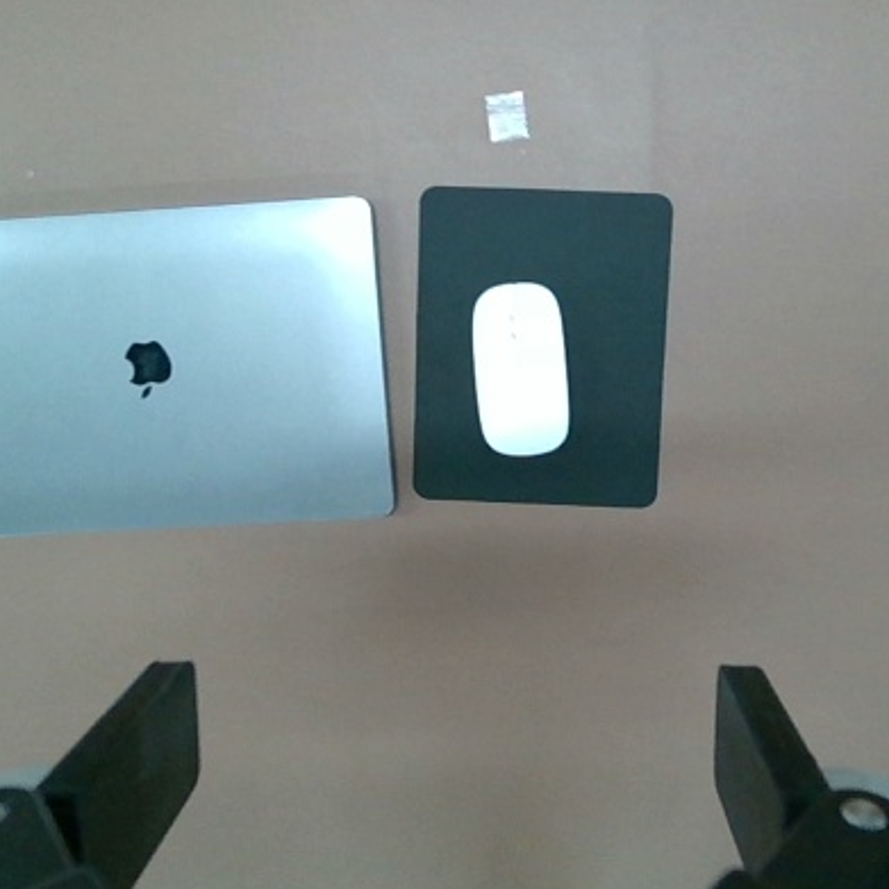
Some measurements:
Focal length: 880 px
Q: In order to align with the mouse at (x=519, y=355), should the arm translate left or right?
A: The answer is right.
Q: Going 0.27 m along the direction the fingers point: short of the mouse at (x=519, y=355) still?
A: yes
